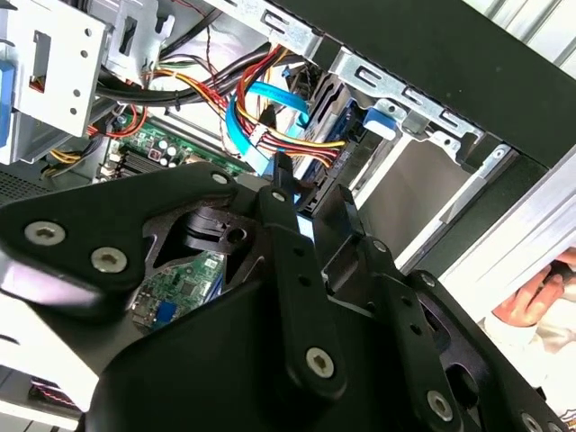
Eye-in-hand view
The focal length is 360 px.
I'm trying to figure out if the point at (103, 117) or the point at (481, 403) is closer to the camera. Which?
the point at (481, 403)

I'm trying to figure out if the point at (364, 99) or the point at (537, 382) is closer to the camera. Which?
the point at (364, 99)

I'm trying to figure out if the point at (241, 296) or the point at (509, 218) is closer to the camera. Which?
the point at (241, 296)

